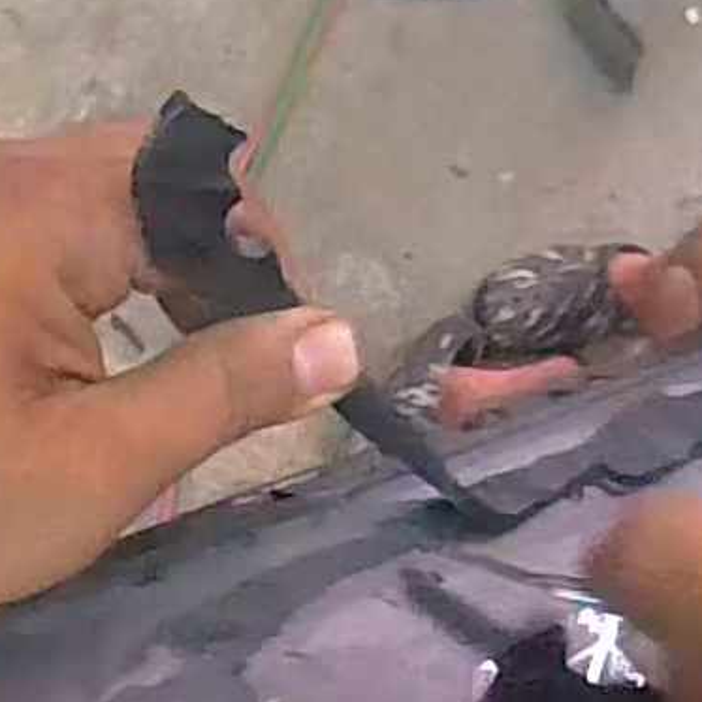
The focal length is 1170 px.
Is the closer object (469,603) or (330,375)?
(330,375)

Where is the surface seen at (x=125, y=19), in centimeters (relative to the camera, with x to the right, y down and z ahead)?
(-26.4, -38.5, 138.0)

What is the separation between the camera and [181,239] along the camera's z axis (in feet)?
0.726

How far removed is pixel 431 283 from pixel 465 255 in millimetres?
51

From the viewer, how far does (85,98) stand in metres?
1.377

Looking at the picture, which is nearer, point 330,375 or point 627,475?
point 330,375

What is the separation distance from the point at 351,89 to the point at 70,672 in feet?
4.038

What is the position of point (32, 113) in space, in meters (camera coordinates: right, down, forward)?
(-0.361, -0.268, 1.332)

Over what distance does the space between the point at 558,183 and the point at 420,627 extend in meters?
1.194

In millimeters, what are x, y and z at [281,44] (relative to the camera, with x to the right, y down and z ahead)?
(-88, -380, 1478)

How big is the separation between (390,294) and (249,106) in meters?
0.317

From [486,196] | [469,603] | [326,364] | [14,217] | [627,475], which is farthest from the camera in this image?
[486,196]

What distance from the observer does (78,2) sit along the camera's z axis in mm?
1346

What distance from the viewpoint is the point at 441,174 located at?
1.403 metres

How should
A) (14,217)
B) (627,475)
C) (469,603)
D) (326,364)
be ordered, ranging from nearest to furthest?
(14,217) < (326,364) < (469,603) < (627,475)

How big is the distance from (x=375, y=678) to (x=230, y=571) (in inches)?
1.53

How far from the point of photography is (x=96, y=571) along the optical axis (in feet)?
0.791

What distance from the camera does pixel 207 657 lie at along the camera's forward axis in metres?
0.237

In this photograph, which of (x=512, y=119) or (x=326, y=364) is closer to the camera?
(x=326, y=364)

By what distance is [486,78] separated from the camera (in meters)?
1.423

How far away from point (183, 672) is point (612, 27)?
1.272 metres

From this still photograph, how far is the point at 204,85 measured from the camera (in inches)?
56.99

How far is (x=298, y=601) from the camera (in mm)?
254
